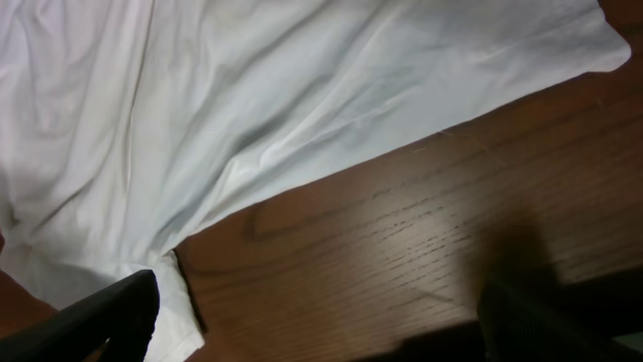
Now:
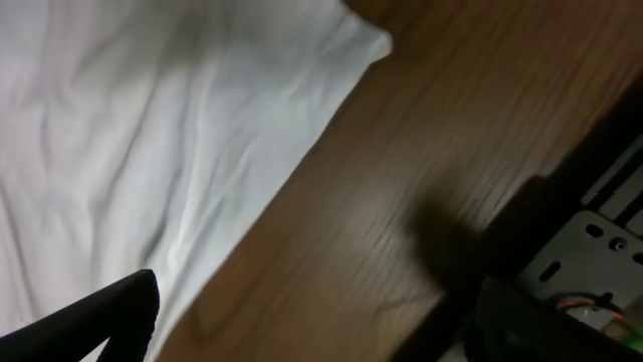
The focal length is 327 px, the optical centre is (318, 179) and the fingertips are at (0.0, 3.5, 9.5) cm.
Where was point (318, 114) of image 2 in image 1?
[495, 94]
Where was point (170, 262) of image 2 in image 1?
[264, 157]
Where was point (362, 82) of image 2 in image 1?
[560, 86]
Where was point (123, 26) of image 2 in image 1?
out of view
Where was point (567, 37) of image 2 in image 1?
out of view
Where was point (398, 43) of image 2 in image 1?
[627, 65]
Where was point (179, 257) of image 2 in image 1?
[274, 156]
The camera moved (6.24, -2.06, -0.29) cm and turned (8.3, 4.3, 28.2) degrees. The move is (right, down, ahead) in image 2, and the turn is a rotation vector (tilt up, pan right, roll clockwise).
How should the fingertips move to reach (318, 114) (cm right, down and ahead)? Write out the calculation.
Match in image 1: (495, 94)
Lens distortion: small
Without the rotation = (495, 94) rotated by (-8.3, -4.3, -28.2) degrees = (414, 81)
Disparity in x = 414 - 318 = 96 px
Pixels from centre = 414 - 318 = 96 px
Depth = (focal length × move right - pixels from centre × move ahead) / disparity = (327 × 6.24 - 96 × (-0.29)) / 96 = (2040.48 - (-27.84)) / 96 = 2068.32 / 96 = 21.5 cm
Right of the camera = (x - centre x) × depth / focal length = (318 - 318) × 21.5 / 327 = 0.0 cm
Down from the camera = (y - centre y) × depth / focal length = (114 - 179) × 21.5 / 327 = -4.3 cm
Offset = (right, down, depth) - fingertips = (0.0, -4.3, 21.5) - (0.0, 3.5, 9.5) = (0.0, -7.8, 12.0) cm
Would the fingertips close on that exact spot? no
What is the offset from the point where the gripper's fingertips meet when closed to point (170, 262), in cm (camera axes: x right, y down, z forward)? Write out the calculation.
Match in image 1: (264, 157)
Lens distortion: small
Without the rotation = (264, 157) rotated by (-8.3, -4.3, -28.2) degrees = (246, 237)
Disparity in x = 246 - 170 = 76 px
Pixels from centre = 246 - 318 = -72 px
Depth = (focal length × move right - pixels from centre × move ahead) / disparity = (327 × 6.24 - (-72) × (-0.29)) / 76 = (2040.48 - 20.88) / 76 = 2019.6 / 76 = 26.6 cm
Right of the camera ≈ -12.2 cm
Down from the camera ≈ 6.8 cm
Offset = (right, down, depth) - fingertips = (-12.2, 6.8, 26.6) - (0.0, 3.5, 9.5) = (-12.2, 3.3, 17.1) cm
Would the fingertips close on that exact spot? no
